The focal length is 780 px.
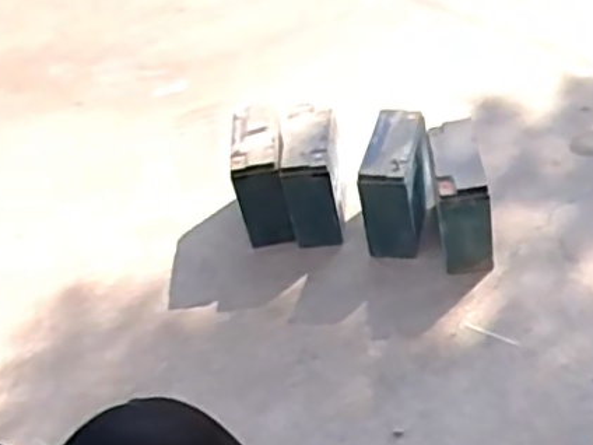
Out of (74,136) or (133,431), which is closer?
(133,431)

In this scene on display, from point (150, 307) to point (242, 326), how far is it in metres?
0.156

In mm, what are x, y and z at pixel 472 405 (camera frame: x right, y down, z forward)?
(228, 237, 1004)

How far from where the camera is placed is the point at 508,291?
3.741 feet

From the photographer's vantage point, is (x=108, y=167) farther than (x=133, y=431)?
Yes

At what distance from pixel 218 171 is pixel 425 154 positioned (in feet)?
1.182

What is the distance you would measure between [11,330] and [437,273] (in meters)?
0.637

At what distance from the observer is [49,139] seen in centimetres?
153.0

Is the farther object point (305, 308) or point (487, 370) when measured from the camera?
point (305, 308)

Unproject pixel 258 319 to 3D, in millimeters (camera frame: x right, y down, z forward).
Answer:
(-55, 143, 1175)

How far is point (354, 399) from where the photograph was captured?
3.432ft

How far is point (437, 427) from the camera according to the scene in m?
0.994

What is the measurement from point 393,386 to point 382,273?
21.2 cm

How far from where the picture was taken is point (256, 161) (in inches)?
46.52

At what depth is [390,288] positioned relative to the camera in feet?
3.883

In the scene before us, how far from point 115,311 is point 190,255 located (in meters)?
0.141

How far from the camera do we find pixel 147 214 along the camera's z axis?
1.345m

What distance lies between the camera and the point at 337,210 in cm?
125.4

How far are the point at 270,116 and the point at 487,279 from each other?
1.370 feet

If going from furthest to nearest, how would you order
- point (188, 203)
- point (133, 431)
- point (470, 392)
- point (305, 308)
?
point (188, 203) > point (305, 308) > point (470, 392) > point (133, 431)

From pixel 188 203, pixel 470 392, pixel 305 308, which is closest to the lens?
pixel 470 392

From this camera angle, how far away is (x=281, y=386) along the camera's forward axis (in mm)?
1078

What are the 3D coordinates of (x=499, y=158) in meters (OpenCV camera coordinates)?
(0.377, -0.118, 1.413)
